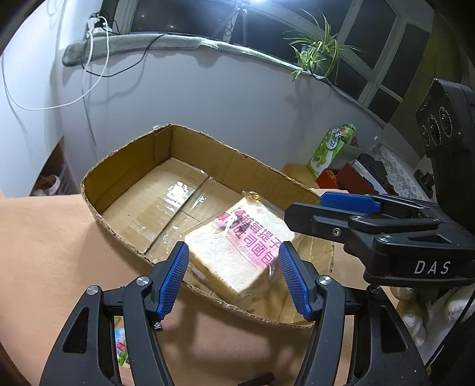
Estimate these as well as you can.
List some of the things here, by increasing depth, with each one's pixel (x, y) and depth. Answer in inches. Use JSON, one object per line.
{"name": "packaged bread slice", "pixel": [235, 253], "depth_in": 6.5}
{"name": "cardboard box", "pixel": [169, 179], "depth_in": 9.6}
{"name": "green milk carton", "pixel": [334, 141], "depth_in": 28.6}
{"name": "red box", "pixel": [327, 179], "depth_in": 30.1}

